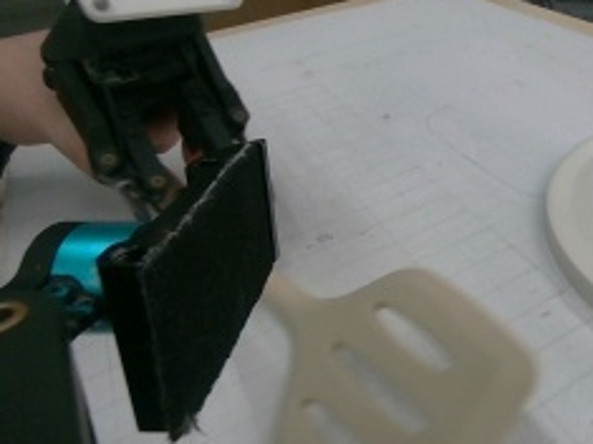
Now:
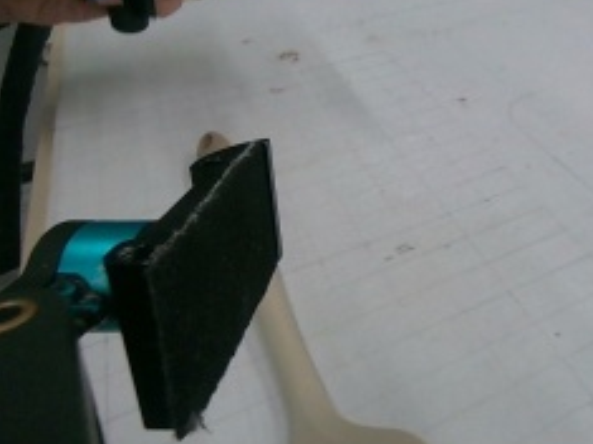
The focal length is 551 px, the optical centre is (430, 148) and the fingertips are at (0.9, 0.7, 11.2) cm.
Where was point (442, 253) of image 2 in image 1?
[358, 238]
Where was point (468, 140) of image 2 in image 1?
[388, 148]
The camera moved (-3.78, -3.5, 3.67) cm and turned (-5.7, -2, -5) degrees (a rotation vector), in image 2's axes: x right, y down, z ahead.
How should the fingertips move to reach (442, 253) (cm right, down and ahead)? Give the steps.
In image 1: (358, 238)
Lens distortion: small
Corrected for the turn = (358, 238) rotated by (5.7, 2, 5) degrees = (373, 177)
Shift in y = 177 - 253 = -76 px
Pixels from centre = 177 - 148 = 29 px
Depth = (focal length * move down - pixels from centre * move ahead) / shift = (551 * (-3.5) - 29 * 3.67) / (-76) = (-1928.5 - 106.43) / (-76) = -2034.93 / (-76) = 26.8 cm
Right of the camera = (x - centre x) * depth / focal length = (442 - 430) * 26.8 / 551 = 0.6 cm
Down from the camera = (y - centre y) * depth / focal length = (253 - 148) * 26.8 / 551 = 5.1 cm
Offset = (right, down, depth) - fingertips = (0.6, 5.1, 26.8) - (0.9, 0.7, 11.2) = (-0.3, 4.4, 15.6) cm
If I closed now, would that point be between the fingertips? no
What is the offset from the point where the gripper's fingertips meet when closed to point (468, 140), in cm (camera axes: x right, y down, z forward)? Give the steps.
In image 1: (388, 148)
Lens distortion: small
Corrected for the turn = (388, 148) rotated by (5.7, 2, 5) degrees = (410, 90)
Shift in x = 410 - 468 = -58 px
Pixels from centre = 410 - 430 = -20 px
Depth = (focal length * move right - pixels from centre * move ahead) / shift = (551 * (-3.78) - (-20) * 3.67) / (-58) = (-2082.78 - (-73.4)) / (-58) = -2009.38 / (-58) = 34.6 cm
Right of the camera = (x - centre x) * depth / focal length = (468 - 430) * 34.6 / 551 = 2.4 cm
Down from the camera = (y - centre y) * depth / focal length = (140 - 148) * 34.6 / 551 = -0.5 cm
Offset = (right, down, depth) - fingertips = (2.4, -0.5, 34.6) - (0.9, 0.7, 11.2) = (1.5, -1.2, 23.4) cm
If I closed now, would that point be between the fingertips? no
